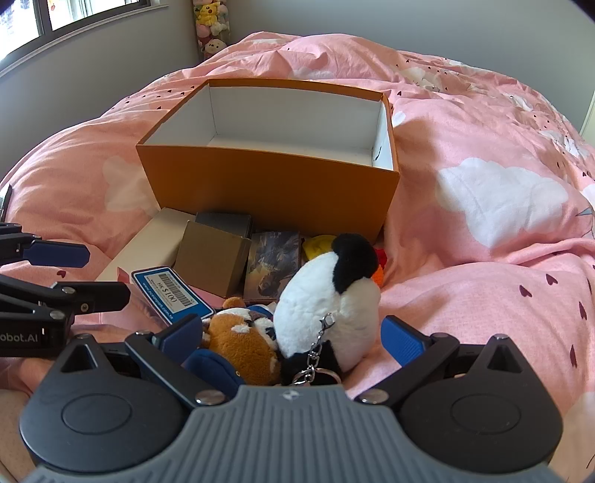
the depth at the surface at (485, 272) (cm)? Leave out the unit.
19.3
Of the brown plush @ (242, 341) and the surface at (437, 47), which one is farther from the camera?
surface at (437, 47)
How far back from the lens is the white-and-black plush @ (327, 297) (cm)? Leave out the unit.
15.6
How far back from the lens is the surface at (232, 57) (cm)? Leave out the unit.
83.5
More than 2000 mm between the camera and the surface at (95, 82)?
No
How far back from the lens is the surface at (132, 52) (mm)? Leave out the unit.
1183
